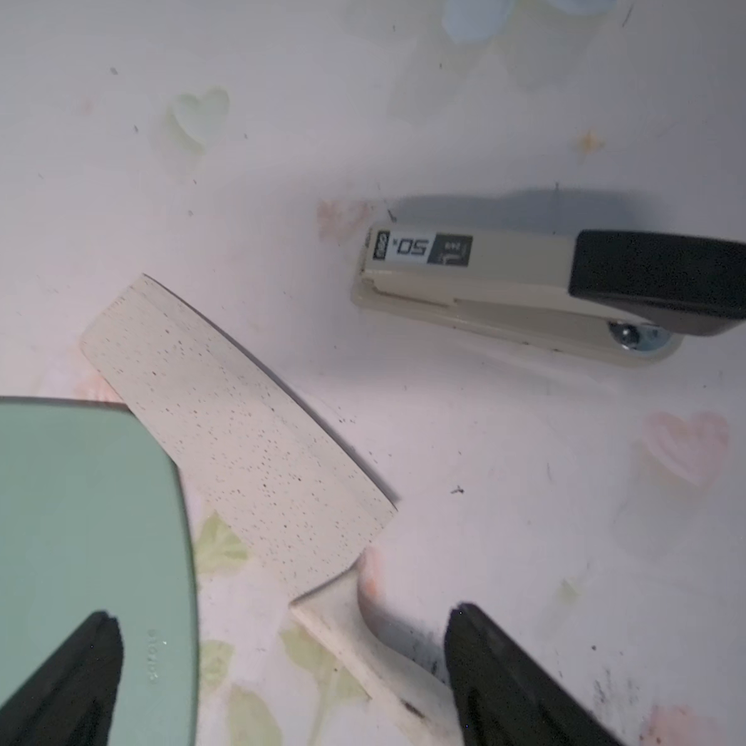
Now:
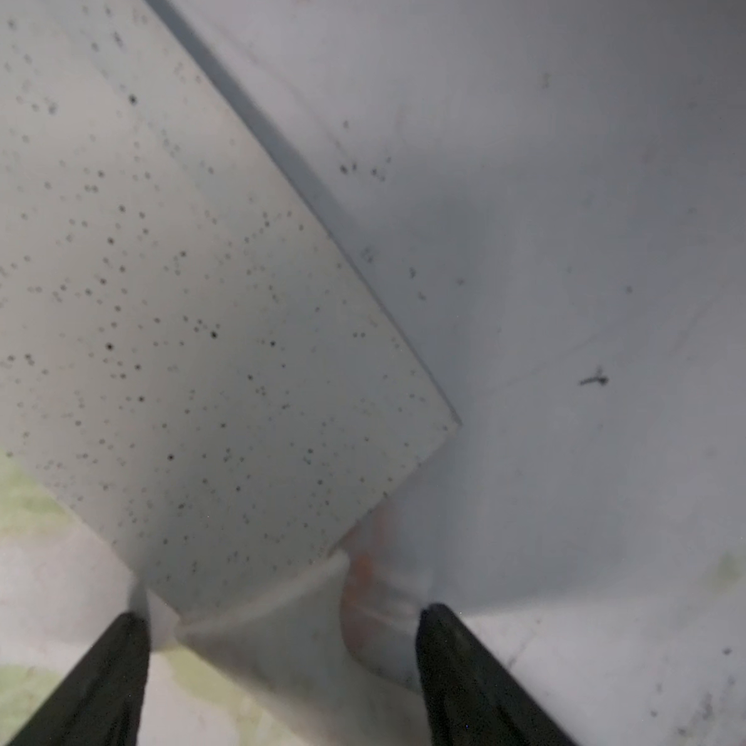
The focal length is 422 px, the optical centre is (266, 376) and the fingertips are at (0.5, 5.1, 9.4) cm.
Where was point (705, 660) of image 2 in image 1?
[583, 654]
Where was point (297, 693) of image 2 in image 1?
[340, 631]
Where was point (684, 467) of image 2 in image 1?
[518, 532]
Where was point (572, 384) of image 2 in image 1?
[448, 493]
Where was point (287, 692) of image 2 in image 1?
[336, 631]
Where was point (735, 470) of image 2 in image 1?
[546, 533]
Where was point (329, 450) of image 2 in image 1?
[344, 522]
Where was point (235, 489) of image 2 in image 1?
[309, 539]
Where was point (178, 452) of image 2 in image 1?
[287, 524]
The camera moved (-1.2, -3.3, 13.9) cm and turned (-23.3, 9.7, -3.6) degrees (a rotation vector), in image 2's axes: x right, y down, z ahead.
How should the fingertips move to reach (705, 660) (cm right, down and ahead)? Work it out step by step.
In image 1: (583, 654)
Lens distortion: small
With the camera's turn undone = (583, 654) rotated by (23.3, -9.7, 3.6) degrees = (438, 450)
Disparity in x = 438 - 705 = -267 px
Pixels from centre = 438 - 266 = 172 px
Depth = (focal length * move right - pixels from centre * move ahead) / disparity = (422 * (-1.2) - 172 * 13.9) / (-267) = (-506.4 - 2390.8) / (-267) = -2897.2 / (-267) = 10.9 cm
Right of the camera: about 11.4 cm
Down from the camera: about 6.9 cm
From the fingertips = (right, down, depth) - fingertips = (11.4, 6.9, 10.9) - (0.5, 5.1, 9.4) = (10.9, 1.8, 1.5) cm
Is that point where the fingertips would close? no
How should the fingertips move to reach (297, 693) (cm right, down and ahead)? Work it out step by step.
In image 1: (340, 631)
Lens distortion: small
With the camera's turn undone = (340, 631) rotated by (23.3, -9.7, 3.6) degrees = (253, 434)
Disparity in y = 434 - 693 = -259 px
Pixels from centre = 434 - 376 = 58 px
Depth = (focal length * move down - pixels from centre * move ahead) / disparity = (422 * (-3.3) - 58 * 13.9) / (-259) = (-1392.6 - 806.2) / (-259) = -2198.8 / (-259) = 8.5 cm
Right of the camera: about 0.6 cm
Down from the camera: about 5.9 cm
From the fingertips = (right, down, depth) - fingertips = (0.6, 5.9, 8.5) - (0.5, 5.1, 9.4) = (0.1, 0.8, -0.9) cm
Is that point where the fingertips would close? yes
